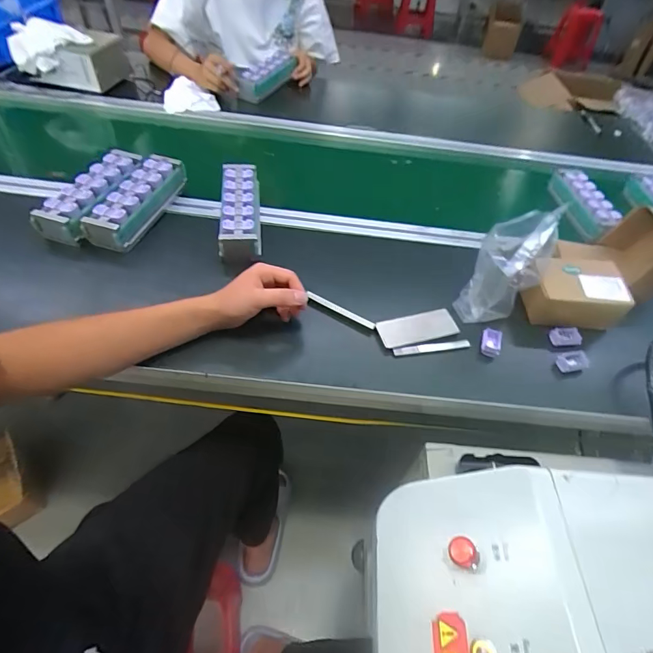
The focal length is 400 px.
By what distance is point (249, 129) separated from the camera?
2.901ft

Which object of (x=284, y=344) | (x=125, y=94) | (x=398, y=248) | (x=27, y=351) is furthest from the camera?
(x=125, y=94)

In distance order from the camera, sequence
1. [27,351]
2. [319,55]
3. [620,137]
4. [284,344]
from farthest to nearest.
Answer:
[319,55], [620,137], [284,344], [27,351]

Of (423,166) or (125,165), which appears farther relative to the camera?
(423,166)

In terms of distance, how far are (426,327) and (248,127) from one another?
2.115 feet

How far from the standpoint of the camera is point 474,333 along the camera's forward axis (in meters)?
0.53

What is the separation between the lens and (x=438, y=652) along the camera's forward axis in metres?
0.33

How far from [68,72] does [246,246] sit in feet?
2.20

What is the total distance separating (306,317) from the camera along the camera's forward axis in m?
0.53

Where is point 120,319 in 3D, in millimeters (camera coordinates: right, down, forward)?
(-224, -7, 440)

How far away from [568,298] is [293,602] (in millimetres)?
896

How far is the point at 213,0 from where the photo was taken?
0.95m

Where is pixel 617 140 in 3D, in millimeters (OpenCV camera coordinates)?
(769, -492, 1015)

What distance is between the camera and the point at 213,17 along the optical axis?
0.99 m

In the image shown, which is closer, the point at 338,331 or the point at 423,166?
the point at 338,331

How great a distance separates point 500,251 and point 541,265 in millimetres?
87

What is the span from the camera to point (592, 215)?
70.8 centimetres

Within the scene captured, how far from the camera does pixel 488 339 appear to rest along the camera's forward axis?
52.2 centimetres

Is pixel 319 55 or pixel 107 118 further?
pixel 319 55

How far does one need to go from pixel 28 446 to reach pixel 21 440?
2.6cm

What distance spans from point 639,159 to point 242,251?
998 mm

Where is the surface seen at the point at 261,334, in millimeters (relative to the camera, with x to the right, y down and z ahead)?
(-83, 10, 514)

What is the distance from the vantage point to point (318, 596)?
37.31 inches
